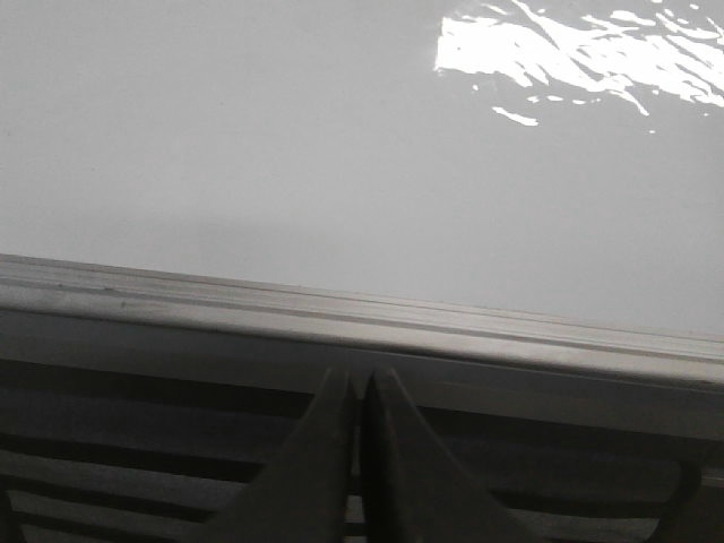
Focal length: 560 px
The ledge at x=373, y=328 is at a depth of 19.9 centimetres.
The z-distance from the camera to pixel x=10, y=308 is 19.3 centimetres.
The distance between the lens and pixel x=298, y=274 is 20.3 centimetres.
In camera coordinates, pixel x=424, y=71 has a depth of 21.0 centimetres.
